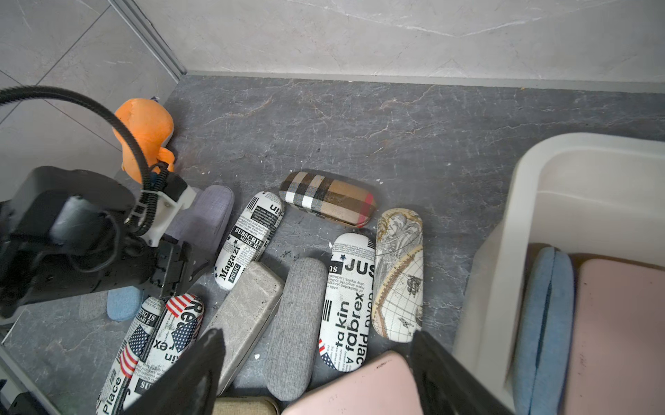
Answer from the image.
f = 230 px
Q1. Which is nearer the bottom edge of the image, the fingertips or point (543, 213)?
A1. The fingertips.

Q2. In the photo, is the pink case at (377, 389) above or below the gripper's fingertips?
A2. Below.

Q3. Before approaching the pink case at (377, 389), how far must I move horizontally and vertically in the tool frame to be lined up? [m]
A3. Right 0.061 metres; down 0.189 metres.

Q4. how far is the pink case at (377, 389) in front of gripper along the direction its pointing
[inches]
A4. 3.2 inches.

